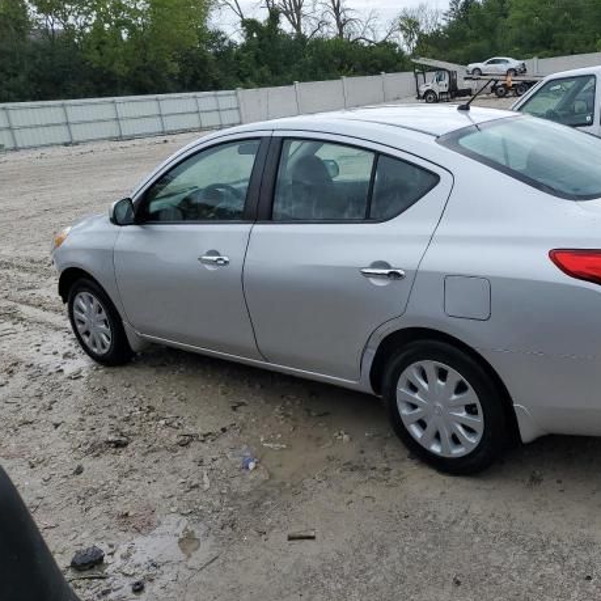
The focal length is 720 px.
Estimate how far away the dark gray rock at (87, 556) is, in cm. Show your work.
Edges: (69, 564), (104, 553)
Actual size ≈ 15.7 cm
Apparent size = √((104 − 69)² + (564 − 553)²) = 37 px
Depth = focal length × actual size ÷ apparent size = 720 × 15.7 ÷ 37 = 305.5 cm
